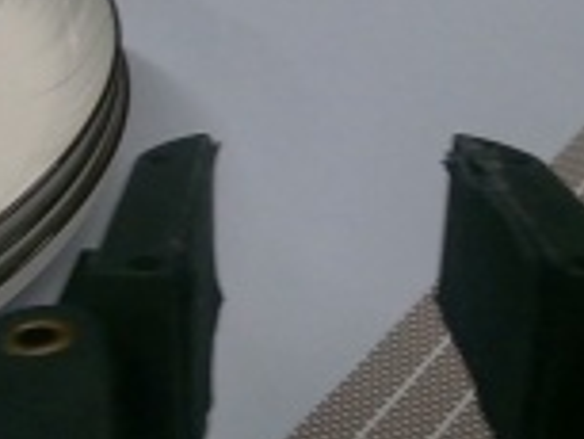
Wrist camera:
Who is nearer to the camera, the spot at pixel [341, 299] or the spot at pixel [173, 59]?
spot at pixel [341, 299]

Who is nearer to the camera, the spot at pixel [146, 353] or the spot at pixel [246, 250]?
spot at pixel [146, 353]

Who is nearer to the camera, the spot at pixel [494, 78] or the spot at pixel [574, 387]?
spot at pixel [574, 387]

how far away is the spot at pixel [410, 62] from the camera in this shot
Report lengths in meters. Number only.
0.284

